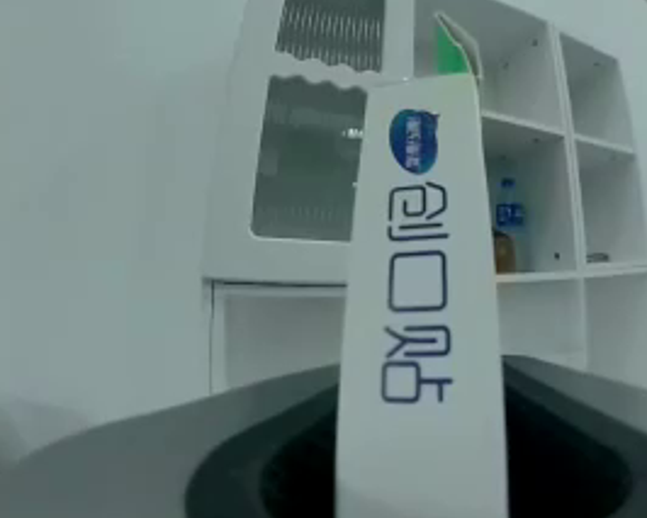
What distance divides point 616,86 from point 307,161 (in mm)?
978

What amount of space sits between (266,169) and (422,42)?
0.674 m

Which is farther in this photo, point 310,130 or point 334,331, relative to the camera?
point 334,331

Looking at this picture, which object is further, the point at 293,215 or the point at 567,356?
the point at 567,356

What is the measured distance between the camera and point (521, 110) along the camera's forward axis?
0.842m

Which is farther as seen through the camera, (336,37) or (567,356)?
(567,356)

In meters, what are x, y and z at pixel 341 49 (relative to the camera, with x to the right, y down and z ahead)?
(0.017, -0.364, 0.588)

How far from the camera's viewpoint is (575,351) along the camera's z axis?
3.203 ft

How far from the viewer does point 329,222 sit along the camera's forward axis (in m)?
0.580

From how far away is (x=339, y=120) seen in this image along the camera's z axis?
586 millimetres

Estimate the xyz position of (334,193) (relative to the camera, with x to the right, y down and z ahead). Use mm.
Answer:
(15, -102, 582)

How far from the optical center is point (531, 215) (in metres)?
0.814

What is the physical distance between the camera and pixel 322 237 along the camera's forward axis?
0.577 metres

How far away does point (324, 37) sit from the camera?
1.915 ft

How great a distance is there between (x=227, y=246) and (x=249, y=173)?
0.113 m

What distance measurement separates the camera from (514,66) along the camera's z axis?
0.862 metres

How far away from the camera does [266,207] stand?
1.858ft

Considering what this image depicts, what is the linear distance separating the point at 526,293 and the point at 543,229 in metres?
0.259

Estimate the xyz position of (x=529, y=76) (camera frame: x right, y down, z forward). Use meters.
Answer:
(0.541, -0.489, 0.803)

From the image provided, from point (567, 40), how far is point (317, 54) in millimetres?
740

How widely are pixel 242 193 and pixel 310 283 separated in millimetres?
167
